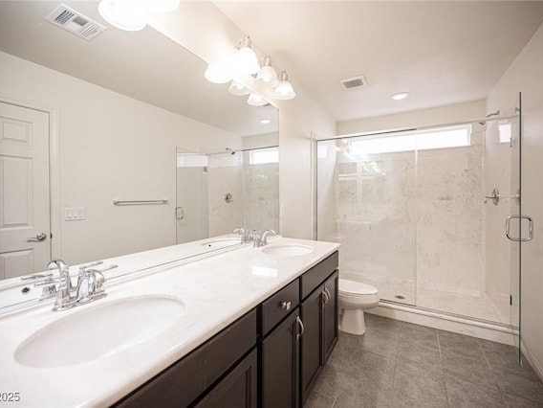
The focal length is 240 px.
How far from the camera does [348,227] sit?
3.32 meters

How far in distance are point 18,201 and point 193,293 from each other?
63 centimetres

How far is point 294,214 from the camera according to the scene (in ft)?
8.36

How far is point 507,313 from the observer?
7.35 ft

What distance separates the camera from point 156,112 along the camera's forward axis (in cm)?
119

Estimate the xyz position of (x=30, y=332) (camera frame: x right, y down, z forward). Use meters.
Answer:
(-0.66, 0.35, 0.66)

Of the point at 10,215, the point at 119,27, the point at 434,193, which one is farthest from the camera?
the point at 434,193

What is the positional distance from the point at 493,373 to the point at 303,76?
279 cm

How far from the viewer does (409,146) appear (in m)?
3.06

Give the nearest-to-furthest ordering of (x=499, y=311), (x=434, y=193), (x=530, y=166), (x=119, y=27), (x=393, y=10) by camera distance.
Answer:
(x=119, y=27) → (x=393, y=10) → (x=530, y=166) → (x=499, y=311) → (x=434, y=193)

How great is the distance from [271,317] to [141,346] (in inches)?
21.3

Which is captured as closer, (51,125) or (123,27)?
(51,125)

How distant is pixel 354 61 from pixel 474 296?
2.87m

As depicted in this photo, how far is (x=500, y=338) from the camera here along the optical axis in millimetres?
2048

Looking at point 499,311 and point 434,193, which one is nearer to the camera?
point 499,311

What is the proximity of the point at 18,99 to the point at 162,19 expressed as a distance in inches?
31.2

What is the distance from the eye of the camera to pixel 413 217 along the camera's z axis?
2932mm

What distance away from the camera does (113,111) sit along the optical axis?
1009 mm

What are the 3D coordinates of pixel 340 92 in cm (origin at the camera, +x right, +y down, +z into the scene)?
(77, -124, 271)

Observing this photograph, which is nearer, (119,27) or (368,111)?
(119,27)

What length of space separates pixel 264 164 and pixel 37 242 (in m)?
1.50

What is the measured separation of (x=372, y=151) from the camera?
3.19 metres

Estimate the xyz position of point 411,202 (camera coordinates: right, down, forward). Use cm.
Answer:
(175, -2, 303)
